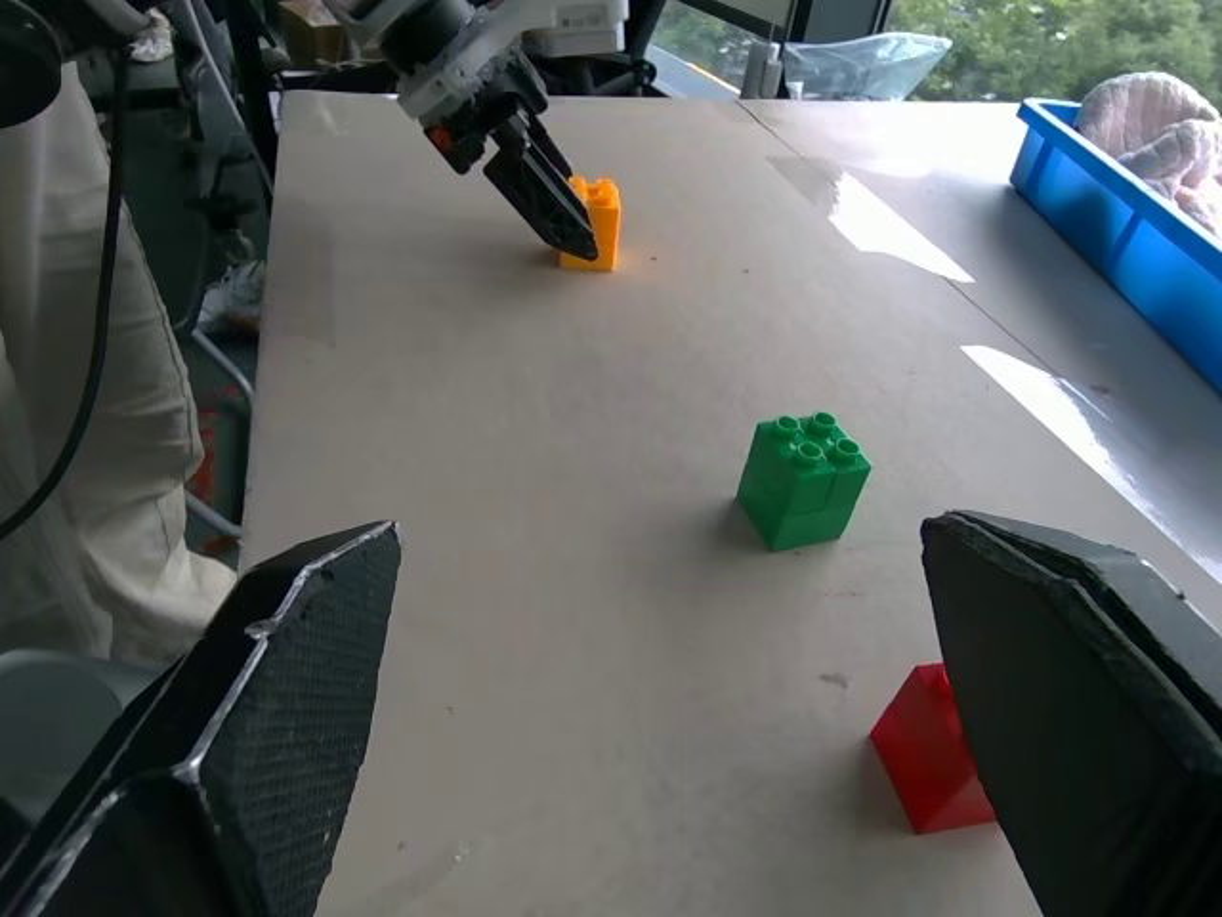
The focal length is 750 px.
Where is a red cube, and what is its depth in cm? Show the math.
Location: (928, 751)
Edges: (901, 687), (949, 828)
Apparent span = sqrt((949 - 901)^2 + (828 - 687)^2) = 149 px
Real span: about 3.7 cm
Depth = focal length * real span / apparent span = 750 * 3.7 / 149 = 18.6 cm
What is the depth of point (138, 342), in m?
0.634
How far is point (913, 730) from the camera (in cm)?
20.0
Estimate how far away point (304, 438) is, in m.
0.294
